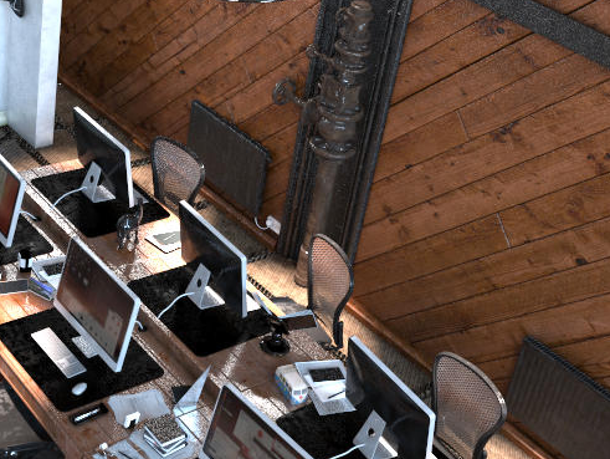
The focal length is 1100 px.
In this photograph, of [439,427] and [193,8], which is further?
[193,8]

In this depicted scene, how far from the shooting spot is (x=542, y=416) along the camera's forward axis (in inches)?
288

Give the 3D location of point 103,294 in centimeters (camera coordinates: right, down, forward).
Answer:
(-114, 36, 629)

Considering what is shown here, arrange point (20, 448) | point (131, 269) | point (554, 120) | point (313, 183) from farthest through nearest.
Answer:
1. point (313, 183)
2. point (131, 269)
3. point (554, 120)
4. point (20, 448)

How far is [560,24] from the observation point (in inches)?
254

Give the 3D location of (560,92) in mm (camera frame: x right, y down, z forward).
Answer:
(1556, -831, 6649)

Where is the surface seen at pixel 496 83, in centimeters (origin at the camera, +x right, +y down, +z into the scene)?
(122, -93, 700)

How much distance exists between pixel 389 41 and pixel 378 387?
8.95 feet

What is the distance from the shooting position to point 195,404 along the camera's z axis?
247 inches

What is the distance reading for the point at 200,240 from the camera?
272 inches

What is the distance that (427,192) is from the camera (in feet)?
25.2

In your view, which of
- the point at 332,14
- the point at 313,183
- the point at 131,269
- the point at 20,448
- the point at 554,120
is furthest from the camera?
the point at 313,183

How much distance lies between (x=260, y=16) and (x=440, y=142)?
6.53 ft

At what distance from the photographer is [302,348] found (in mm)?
6879

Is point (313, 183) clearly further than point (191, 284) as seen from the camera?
Yes

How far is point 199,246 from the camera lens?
22.8 ft

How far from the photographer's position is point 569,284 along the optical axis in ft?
22.9

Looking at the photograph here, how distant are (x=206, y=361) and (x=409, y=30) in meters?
2.63

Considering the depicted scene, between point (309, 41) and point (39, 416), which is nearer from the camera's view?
point (39, 416)

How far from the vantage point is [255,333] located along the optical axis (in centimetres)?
692

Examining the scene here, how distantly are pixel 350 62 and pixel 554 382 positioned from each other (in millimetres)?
2581

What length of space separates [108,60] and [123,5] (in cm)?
64

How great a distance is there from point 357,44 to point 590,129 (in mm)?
1886
